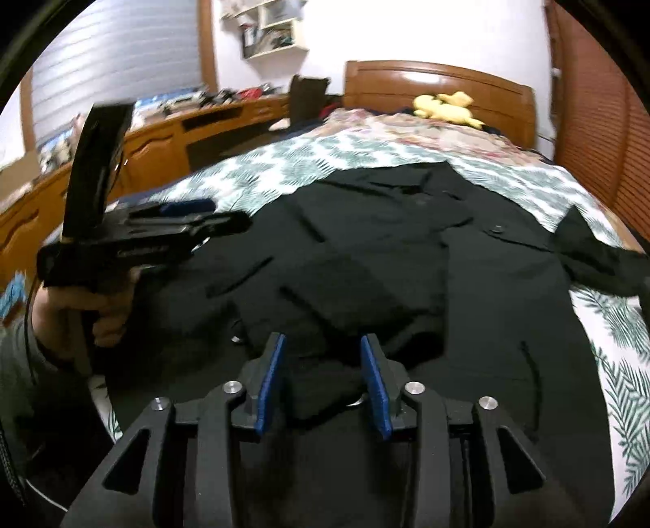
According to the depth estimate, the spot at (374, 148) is 821 millimeters from the camera.
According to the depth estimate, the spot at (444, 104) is 1196 millimeters from the camera.
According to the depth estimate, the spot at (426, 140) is 1040 millimeters from the camera.
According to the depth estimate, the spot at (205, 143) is 1197 millimeters from the camera.
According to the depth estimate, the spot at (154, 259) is 138 millimeters from the camera.
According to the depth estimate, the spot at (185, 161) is 1072 millimeters from the camera.
